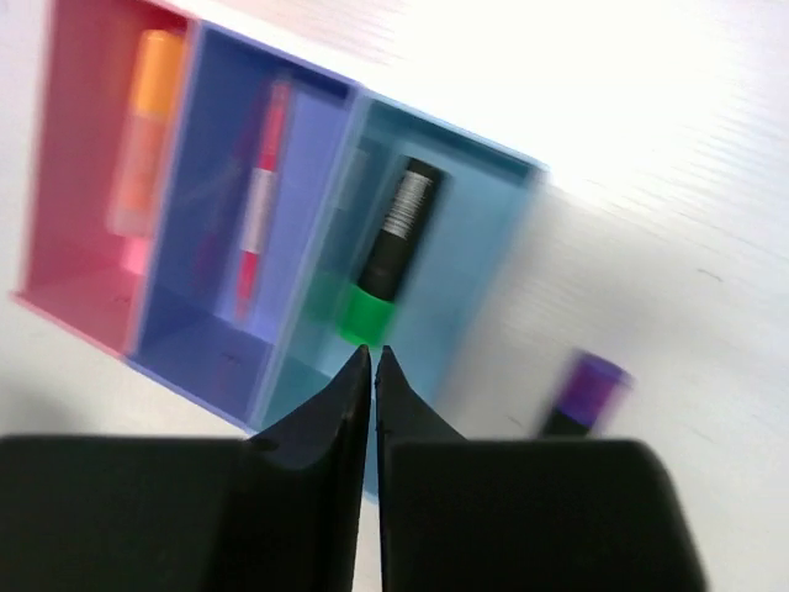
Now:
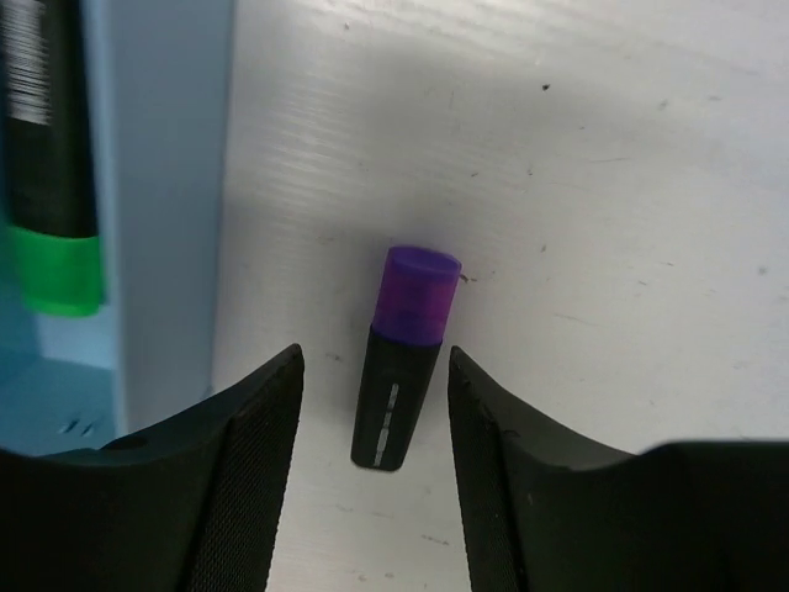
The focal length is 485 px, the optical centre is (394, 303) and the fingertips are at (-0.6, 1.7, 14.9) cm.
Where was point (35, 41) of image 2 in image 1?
[416, 196]
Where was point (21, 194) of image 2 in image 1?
[371, 270]
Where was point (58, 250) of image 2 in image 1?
[372, 305]
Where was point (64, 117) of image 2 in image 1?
[411, 237]
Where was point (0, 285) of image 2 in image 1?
[324, 318]
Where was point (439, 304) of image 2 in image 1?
[604, 395]
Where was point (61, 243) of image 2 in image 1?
[375, 301]
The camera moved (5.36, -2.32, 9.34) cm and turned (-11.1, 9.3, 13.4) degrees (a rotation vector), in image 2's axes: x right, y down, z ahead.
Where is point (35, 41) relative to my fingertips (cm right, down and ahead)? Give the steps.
In image 1: (416, 196)
Lens distortion: small
Without the rotation = (416, 196) rotated by (11.1, -9.3, -13.4) degrees = (297, 98)
Parallax in x = 297 − 35 = 262 px
Pixels from centre = 297 − 394 = -97 px
Depth = (focal length × move right − pixels from centre × move ahead) / parallax = (485 × 5.36 − (-97) × 9.34) / 262 = (2599.6 − (-905.98)) / 262 = 3505.58 / 262 = 13.4 cm
Right of the camera ≈ -10.1 cm
Down from the camera ≈ -7.3 cm
From the fingertips = (right, down, depth) − fingertips = (-10.1, -7.3, 13.4) − (-0.6, 1.7, 14.9) = (-9.5, -9.0, -1.5) cm
Between the fingers? no
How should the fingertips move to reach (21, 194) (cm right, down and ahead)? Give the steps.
In image 1: (371, 270)
Lens distortion: small
Without the rotation = (371, 270) rotated by (11.1, -9.3, -13.4) degrees = (270, 188)
Parallax in x = 270 − 21 = 249 px
Pixels from centre = 270 − 394 = -124 px
Depth = (focal length × move right − pixels from centre × move ahead) / parallax = (485 × 5.36 − (-124) × 9.34) / 249 = (2599.6 − (-1158.16)) / 249 = 3757.76 / 249 = 15.1 cm
Right of the camera ≈ -11.8 cm
Down from the camera ≈ -3.5 cm
From the fingertips = (right, down, depth) − fingertips = (-11.8, -3.5, 15.1) − (-0.6, 1.7, 14.9) = (-11.2, -5.2, 0.2) cm
Between the fingers? no
